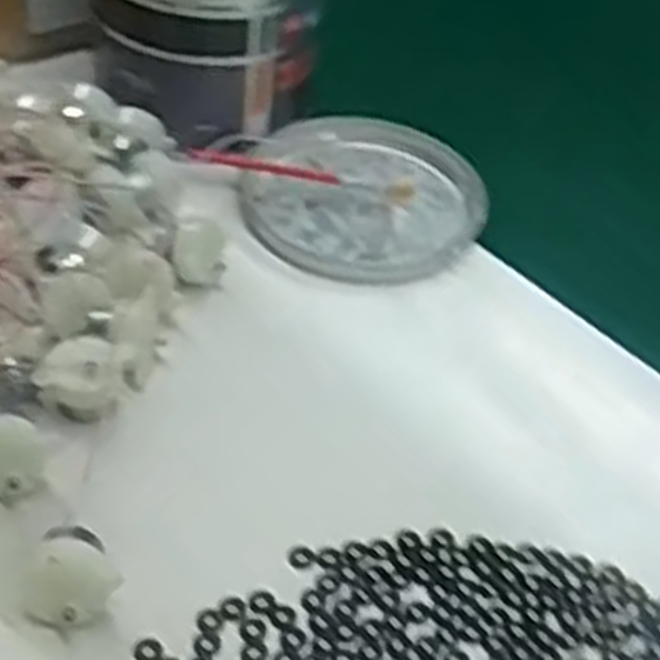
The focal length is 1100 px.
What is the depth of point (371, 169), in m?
0.604
